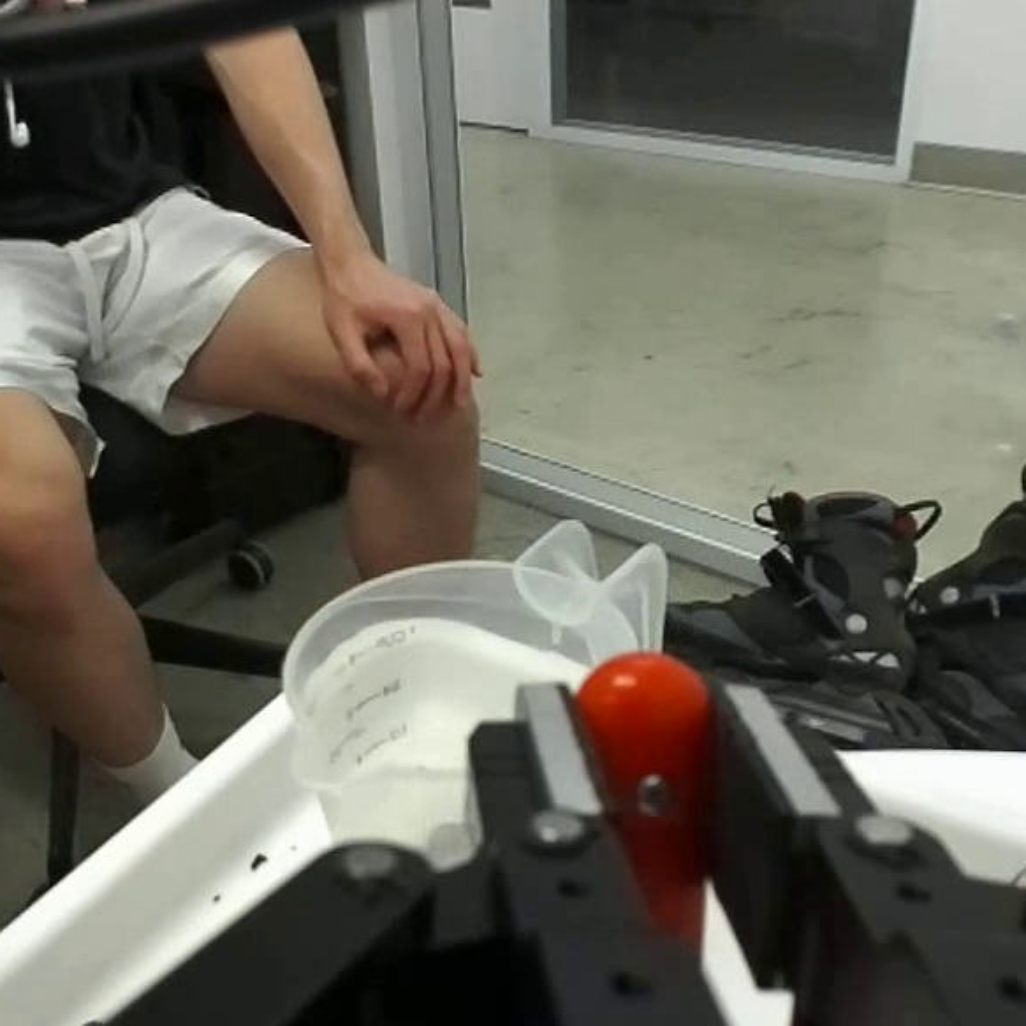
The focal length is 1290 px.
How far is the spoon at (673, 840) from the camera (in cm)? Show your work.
Actual size: about 3.8 cm
Endpoints: (632, 654), (696, 941)
Apparent size = sqrt((696 - 632)^2 + (941 - 654)^2) = 294 px
Depth = focal length * actual size / apparent size = 1290 * 3.8 / 294 = 16.7 cm
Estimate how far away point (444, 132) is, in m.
1.67
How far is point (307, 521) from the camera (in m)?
1.85
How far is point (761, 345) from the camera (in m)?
2.33
